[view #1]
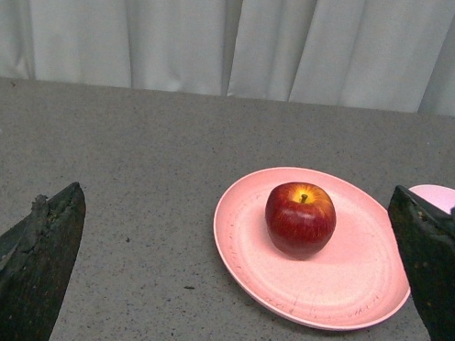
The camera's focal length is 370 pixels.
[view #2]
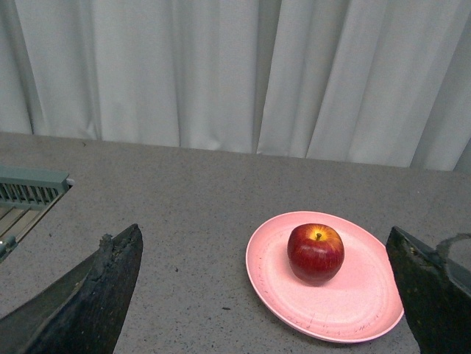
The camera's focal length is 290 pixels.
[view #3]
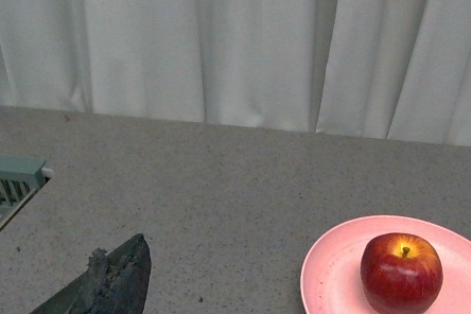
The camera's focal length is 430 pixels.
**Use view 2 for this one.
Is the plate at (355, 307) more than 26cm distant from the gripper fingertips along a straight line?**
Yes.

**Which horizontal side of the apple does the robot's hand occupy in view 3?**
left

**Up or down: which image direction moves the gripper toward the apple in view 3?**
down

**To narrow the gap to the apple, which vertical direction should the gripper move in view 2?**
down

